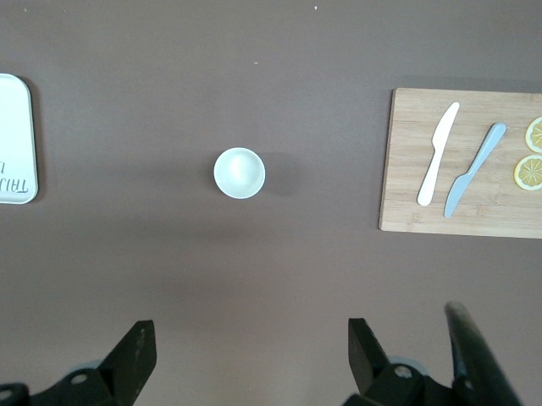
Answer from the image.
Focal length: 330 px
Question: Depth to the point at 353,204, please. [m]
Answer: 0.572m

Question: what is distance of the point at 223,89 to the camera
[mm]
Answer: 543mm

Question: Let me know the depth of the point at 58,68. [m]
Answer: 0.544m

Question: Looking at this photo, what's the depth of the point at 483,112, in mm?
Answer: 524mm

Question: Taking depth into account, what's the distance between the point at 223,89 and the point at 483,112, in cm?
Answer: 42.3cm

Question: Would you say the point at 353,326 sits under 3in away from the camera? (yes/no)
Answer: No

